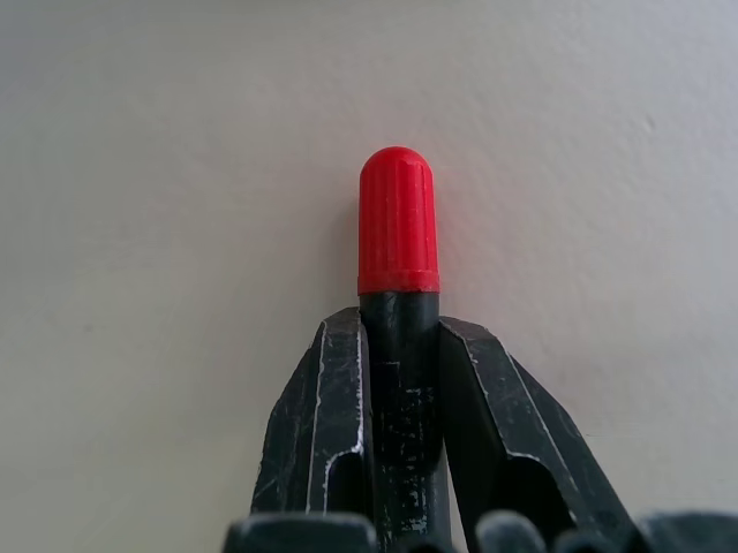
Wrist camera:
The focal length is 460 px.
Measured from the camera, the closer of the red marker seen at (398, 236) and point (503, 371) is point (503, 371).
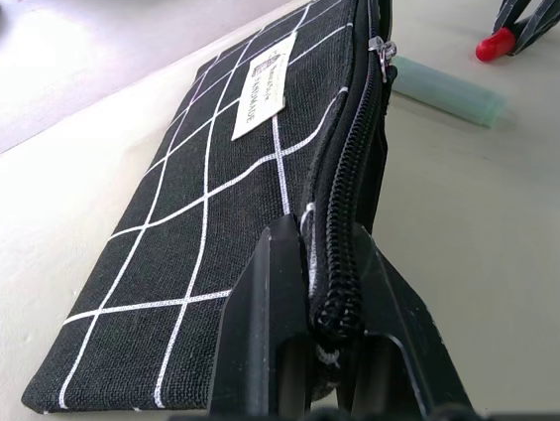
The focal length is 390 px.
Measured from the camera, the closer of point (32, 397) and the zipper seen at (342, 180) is the zipper seen at (342, 180).
